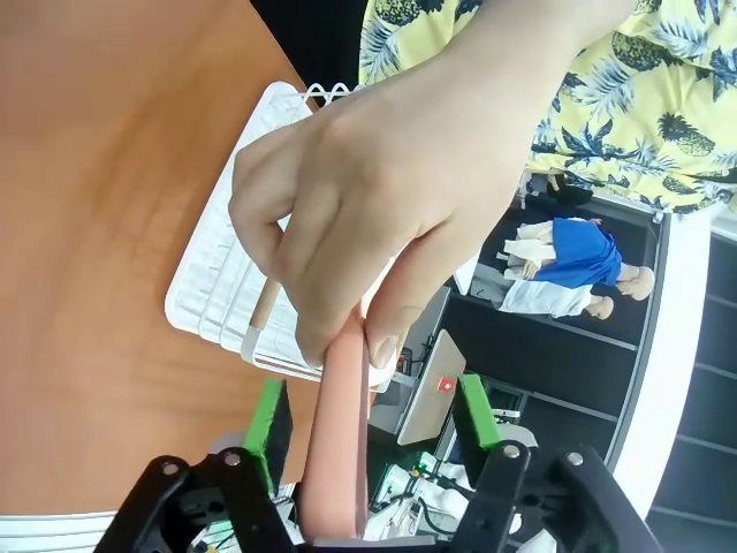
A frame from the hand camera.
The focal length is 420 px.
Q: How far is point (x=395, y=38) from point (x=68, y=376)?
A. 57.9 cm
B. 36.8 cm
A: A. 57.9 cm
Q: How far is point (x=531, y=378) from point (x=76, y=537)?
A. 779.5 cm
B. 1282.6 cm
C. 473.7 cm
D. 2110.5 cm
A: C. 473.7 cm
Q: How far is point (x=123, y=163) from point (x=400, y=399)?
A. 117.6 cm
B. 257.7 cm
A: B. 257.7 cm
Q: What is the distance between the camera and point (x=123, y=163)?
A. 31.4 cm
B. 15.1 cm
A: A. 31.4 cm
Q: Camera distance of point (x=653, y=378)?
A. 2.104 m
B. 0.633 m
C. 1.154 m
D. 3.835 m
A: D. 3.835 m
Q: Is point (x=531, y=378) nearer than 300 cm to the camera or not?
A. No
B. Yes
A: A. No
